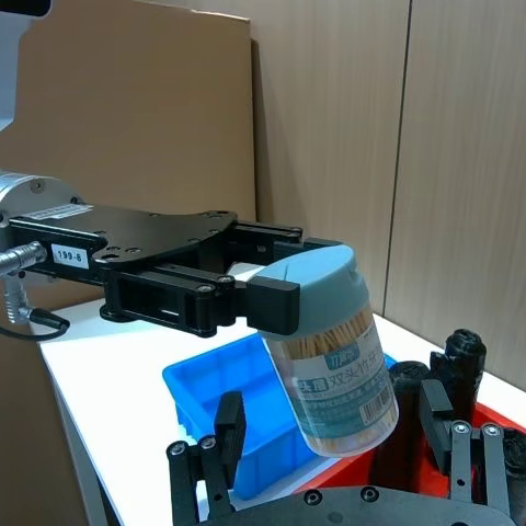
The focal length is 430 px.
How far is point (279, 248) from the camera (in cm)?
20.9
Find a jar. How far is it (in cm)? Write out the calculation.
Location: (335, 355)
Edges: (299, 253), (350, 456)
Size in pixels = sqrt((350 - 299)^2 + (456 - 253)^2) = 209 px
Physical size: about 8.9 cm
Depth = focal length * physical size / size in pixels = 430 * 8.9 / 209 = 18.3 cm
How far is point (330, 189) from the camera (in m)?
0.82
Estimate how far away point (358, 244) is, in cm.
79.8
